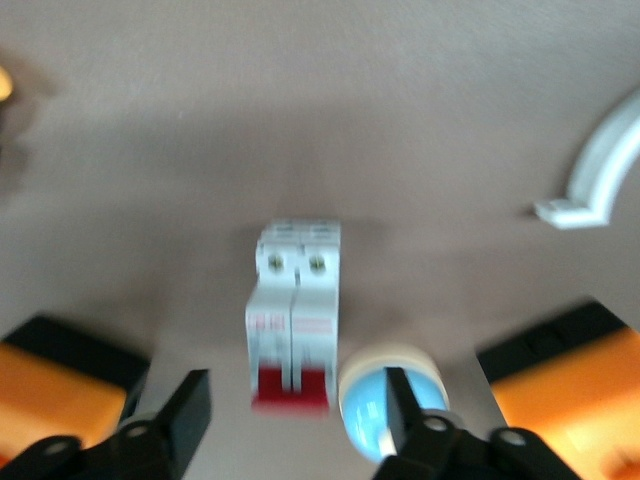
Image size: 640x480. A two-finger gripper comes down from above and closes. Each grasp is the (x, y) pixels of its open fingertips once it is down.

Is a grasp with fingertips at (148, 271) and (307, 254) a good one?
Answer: No

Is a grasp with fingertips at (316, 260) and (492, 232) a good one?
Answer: No

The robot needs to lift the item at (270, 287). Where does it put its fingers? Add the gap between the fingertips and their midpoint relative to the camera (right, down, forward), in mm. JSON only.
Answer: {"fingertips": [[235, 308], [362, 311]], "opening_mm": 57, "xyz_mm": [-11, 31, 172]}

